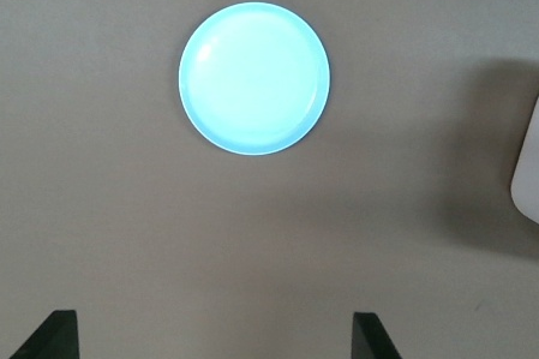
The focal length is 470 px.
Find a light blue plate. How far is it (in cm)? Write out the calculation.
Pixel: (255, 78)
Opposite edges: (254, 3), (254, 154)
Size in pixels = 154 - 3 = 151 px
Actual size: about 18.5 cm
Depth = focal length * actual size / size in pixels = 470 * 18.5 / 151 = 57.6 cm
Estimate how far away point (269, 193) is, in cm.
61.9
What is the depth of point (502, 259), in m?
0.643
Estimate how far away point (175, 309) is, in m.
0.647
